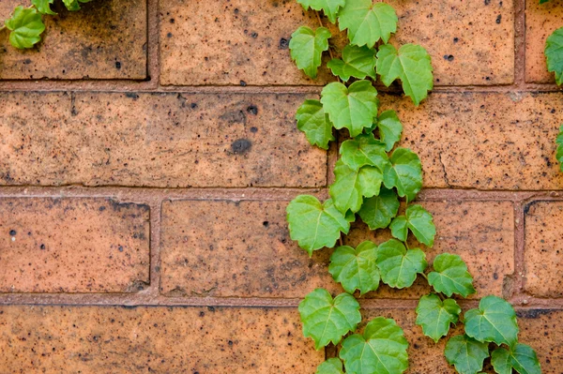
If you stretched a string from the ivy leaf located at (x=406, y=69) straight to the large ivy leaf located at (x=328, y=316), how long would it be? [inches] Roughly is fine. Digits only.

6

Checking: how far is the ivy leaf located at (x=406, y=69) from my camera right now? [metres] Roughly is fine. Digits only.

0.52

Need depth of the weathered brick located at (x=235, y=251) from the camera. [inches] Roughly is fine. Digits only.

21

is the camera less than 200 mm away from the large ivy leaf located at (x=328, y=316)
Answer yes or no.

no

